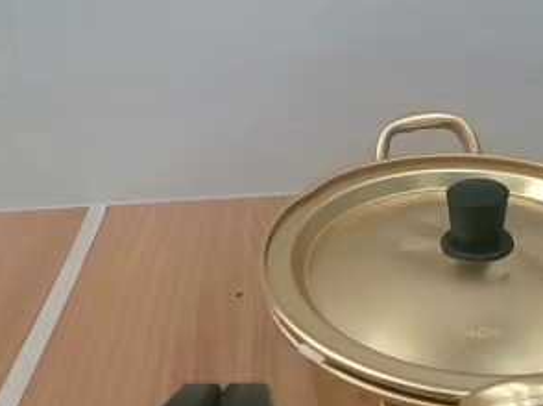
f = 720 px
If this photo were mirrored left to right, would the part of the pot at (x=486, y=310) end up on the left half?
Yes.
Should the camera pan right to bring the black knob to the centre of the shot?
Yes.
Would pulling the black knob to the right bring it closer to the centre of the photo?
No.
